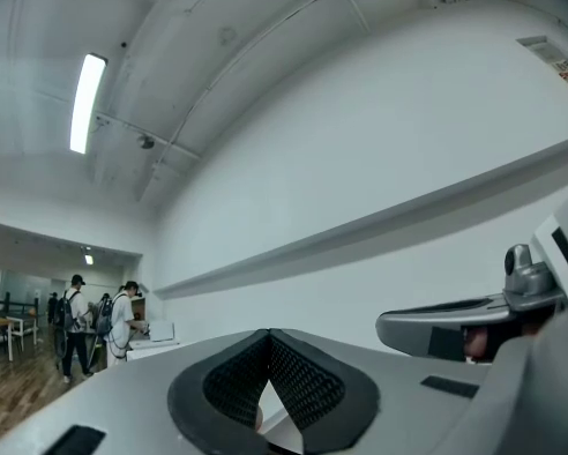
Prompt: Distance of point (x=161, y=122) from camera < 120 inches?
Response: Yes

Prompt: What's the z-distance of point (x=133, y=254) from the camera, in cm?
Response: 224.7 centimetres

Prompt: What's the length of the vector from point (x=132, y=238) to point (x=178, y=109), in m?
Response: 2.122 metres

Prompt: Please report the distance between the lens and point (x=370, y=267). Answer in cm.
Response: 79.1 centimetres

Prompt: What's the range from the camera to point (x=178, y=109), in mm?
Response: 1596 millimetres

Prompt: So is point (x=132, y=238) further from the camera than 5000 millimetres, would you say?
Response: No

